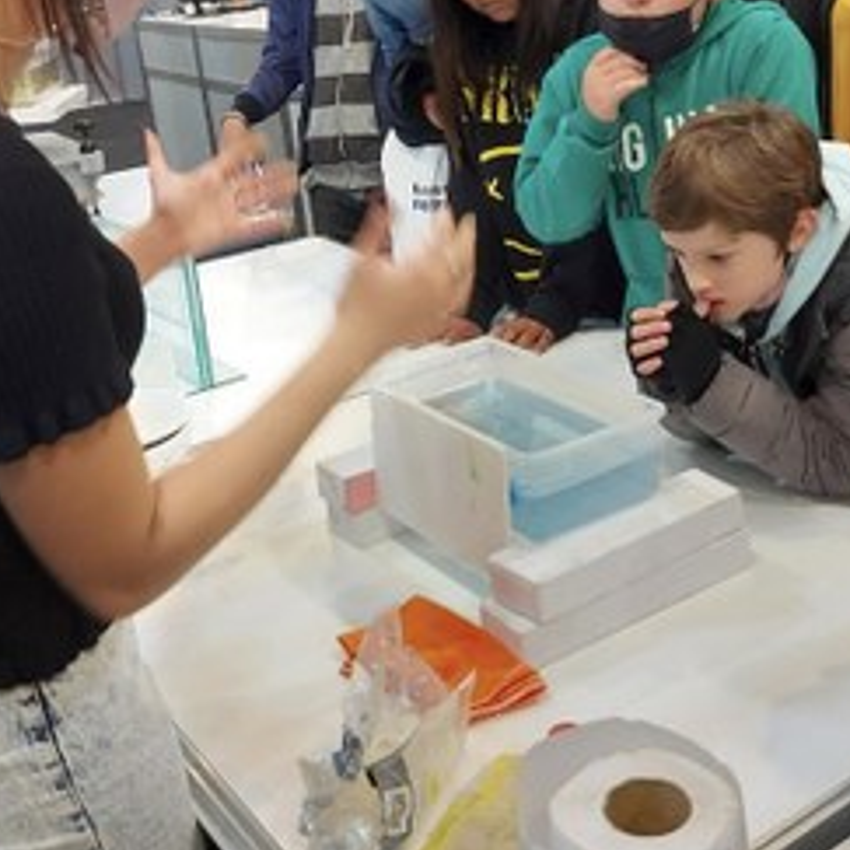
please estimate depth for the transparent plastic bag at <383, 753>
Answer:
Approximately 1.294 meters
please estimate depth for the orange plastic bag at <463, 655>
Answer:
Approximately 1.436 meters
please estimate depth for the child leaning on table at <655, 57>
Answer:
Approximately 1.874 meters
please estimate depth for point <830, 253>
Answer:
Approximately 1.634 meters
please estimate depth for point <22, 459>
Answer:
Approximately 1.089 meters
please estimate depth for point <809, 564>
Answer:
Approximately 1.546 meters
